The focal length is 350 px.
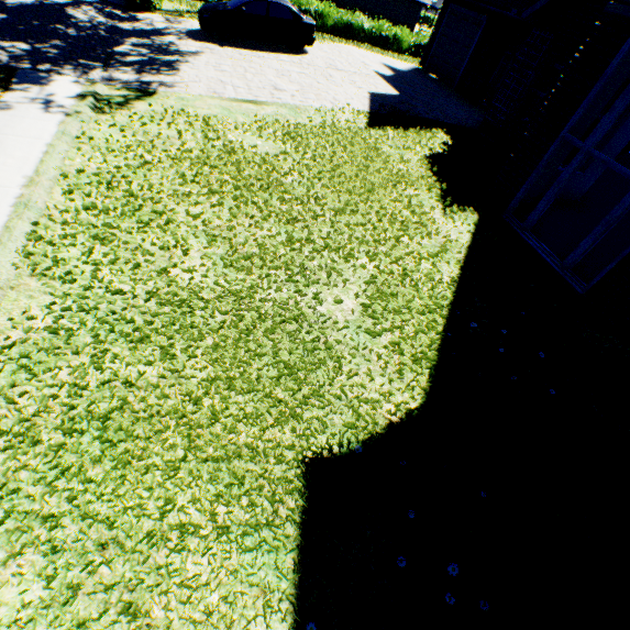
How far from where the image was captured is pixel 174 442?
12.1 ft

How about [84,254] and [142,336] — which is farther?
[84,254]

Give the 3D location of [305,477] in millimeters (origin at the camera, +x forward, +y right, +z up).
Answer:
(3683, -94, -1679)

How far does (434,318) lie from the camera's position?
5467 millimetres

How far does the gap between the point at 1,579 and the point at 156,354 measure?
226 centimetres

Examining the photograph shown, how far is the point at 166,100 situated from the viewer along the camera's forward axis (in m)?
9.58

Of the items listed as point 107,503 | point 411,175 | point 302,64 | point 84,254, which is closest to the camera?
point 107,503

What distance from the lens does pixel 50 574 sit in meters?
2.81

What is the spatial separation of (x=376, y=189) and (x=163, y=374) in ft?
20.8

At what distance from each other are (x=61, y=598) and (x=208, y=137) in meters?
8.31

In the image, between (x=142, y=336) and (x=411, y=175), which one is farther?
(x=411, y=175)

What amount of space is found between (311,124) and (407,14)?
26714 millimetres

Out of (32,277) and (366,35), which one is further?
(366,35)

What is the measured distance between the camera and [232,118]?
926 cm

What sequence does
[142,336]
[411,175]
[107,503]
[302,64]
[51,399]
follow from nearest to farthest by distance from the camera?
[107,503] < [51,399] < [142,336] < [411,175] < [302,64]

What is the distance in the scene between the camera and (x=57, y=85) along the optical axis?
8.49m

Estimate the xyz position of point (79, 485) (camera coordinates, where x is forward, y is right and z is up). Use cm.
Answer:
(331, -215, -156)

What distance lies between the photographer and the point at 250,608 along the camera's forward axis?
2963 millimetres

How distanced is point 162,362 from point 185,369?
297mm

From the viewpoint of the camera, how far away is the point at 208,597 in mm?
2963

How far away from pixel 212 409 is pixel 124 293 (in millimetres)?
2197

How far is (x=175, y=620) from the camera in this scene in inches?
112

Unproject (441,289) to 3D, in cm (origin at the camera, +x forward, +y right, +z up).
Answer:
(593, 216, 43)
